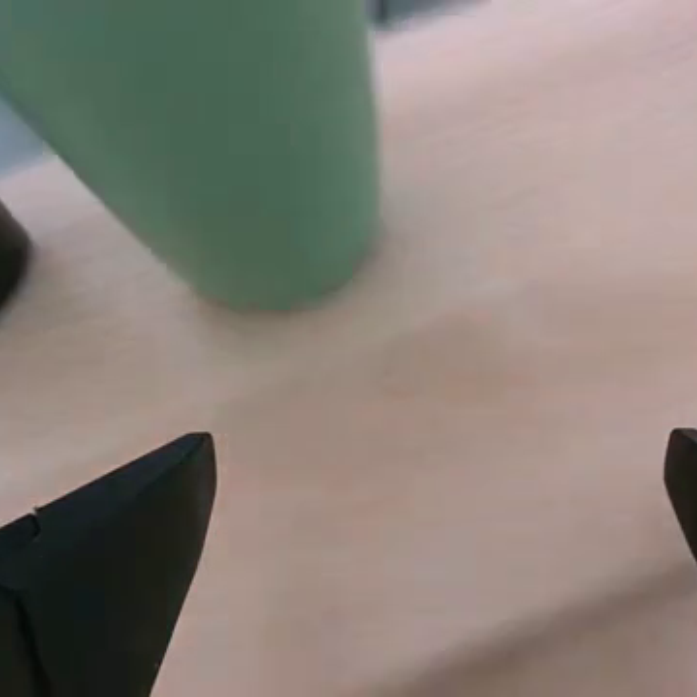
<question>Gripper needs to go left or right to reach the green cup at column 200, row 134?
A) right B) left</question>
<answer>B</answer>
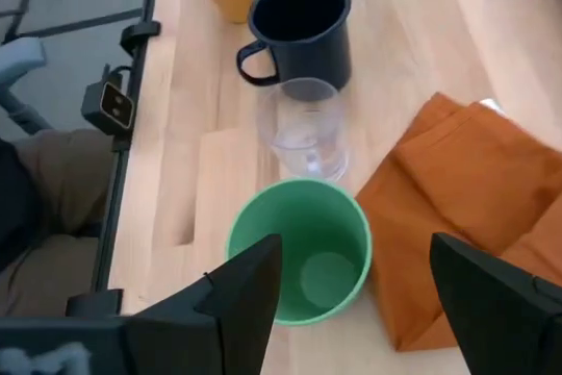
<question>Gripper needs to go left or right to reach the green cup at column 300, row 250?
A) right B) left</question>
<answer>B</answer>
